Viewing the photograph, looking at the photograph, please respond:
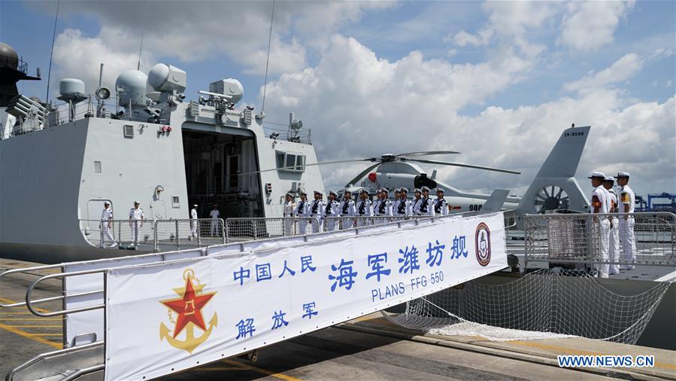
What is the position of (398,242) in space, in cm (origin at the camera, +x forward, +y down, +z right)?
(678, 69, 79)

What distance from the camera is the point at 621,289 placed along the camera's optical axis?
770 cm

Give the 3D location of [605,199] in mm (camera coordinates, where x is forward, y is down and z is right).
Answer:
(8727, 147, 4546)

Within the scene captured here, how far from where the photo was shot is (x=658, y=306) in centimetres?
739

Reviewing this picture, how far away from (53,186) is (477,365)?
15.5 meters

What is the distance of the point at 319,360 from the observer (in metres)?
6.20

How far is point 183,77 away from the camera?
18.7 meters

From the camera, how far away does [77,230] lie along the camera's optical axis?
15.5m

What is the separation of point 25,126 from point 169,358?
68.7 ft

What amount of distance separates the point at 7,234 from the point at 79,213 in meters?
6.94

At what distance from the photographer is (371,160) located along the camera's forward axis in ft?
65.0

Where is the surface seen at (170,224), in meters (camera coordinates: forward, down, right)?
(13.94, 0.91, -4.55)

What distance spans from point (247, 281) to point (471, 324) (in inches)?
172

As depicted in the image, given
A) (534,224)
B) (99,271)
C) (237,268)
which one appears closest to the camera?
(99,271)

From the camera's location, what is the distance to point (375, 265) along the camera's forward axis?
21.2 feet

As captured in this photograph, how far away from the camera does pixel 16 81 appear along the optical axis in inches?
1090

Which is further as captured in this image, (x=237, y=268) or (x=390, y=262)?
(x=390, y=262)

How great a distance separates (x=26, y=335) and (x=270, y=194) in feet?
38.3

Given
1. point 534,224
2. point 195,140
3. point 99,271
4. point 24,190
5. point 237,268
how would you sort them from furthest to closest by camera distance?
point 195,140 > point 24,190 > point 534,224 > point 237,268 > point 99,271

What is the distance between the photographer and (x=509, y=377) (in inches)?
211

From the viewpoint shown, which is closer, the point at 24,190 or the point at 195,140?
the point at 24,190

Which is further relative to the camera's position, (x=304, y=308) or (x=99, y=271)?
(x=304, y=308)

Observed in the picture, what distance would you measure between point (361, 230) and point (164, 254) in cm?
271
